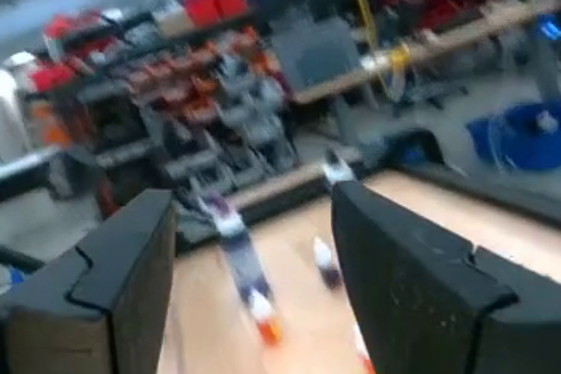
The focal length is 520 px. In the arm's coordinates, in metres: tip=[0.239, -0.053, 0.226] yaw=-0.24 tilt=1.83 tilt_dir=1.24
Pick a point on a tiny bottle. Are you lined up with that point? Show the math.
Tiny bottle: at (261, 310)
Going straight down, the gripper lands: below the image
Offset right in the image: about -0.028 m
Offset up in the image: about 0.345 m
Image right, in the arm's axes = (cos(yaw), sin(yaw)) = (cos(-0.24), sin(-0.24)) = (0.971, -0.238)
Image up, in the arm's axes = (-sin(yaw), cos(yaw)) = (0.238, 0.971)
Move = offset right * image right + offset up * image up = -0.028 * (0.971, -0.238) + 0.345 * (0.238, 0.971) = (0.055, 0.342) m
Goal = tip + move = (0.239, -0.053) + (0.055, 0.342) = (0.294, 0.289) m
Distance to move = sqrt(0.055^2 + 0.342^2) = 0.346 m
Lined up (within 0.02 m)? 0.346 >= 0.02, so no
